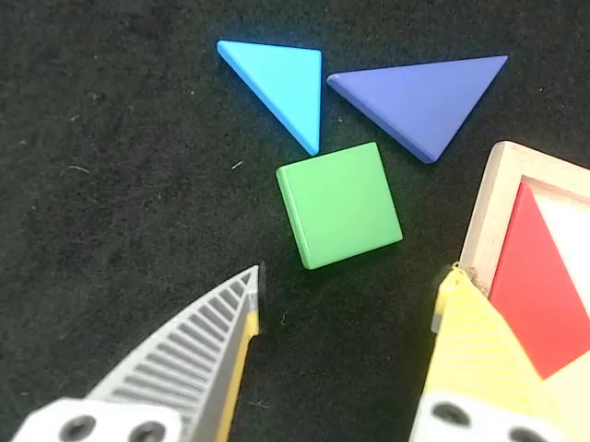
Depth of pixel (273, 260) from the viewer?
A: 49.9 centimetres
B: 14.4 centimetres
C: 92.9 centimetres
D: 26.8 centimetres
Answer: B: 14.4 centimetres
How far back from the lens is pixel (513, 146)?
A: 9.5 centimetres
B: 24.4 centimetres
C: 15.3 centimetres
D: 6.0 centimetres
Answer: C: 15.3 centimetres
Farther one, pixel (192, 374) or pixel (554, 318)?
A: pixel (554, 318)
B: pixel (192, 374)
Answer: A: pixel (554, 318)
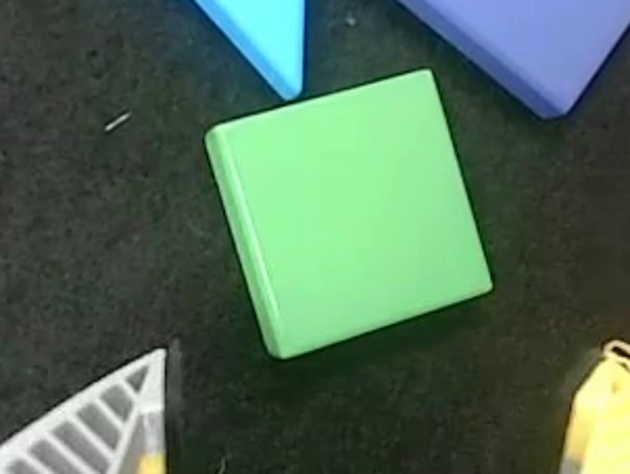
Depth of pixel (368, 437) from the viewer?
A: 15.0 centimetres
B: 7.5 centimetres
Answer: A: 15.0 centimetres
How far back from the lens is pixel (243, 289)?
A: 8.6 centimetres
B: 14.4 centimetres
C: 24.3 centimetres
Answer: B: 14.4 centimetres
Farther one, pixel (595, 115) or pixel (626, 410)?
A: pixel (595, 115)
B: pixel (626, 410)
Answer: A: pixel (595, 115)
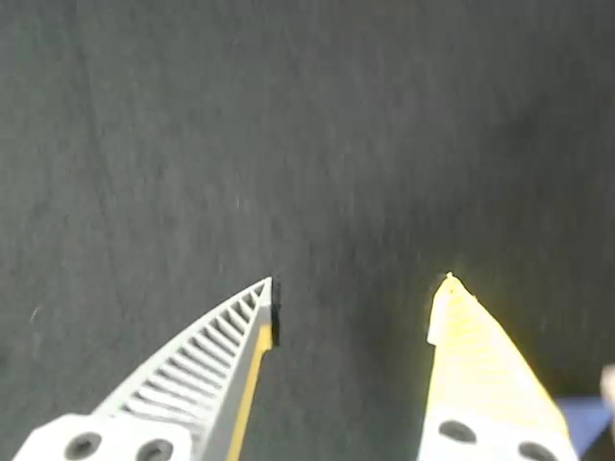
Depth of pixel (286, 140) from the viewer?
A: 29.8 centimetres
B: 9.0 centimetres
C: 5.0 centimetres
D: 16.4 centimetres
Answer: D: 16.4 centimetres
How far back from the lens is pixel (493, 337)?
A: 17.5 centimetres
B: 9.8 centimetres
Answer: B: 9.8 centimetres
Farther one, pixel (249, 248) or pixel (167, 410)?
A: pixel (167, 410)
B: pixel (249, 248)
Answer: B: pixel (249, 248)
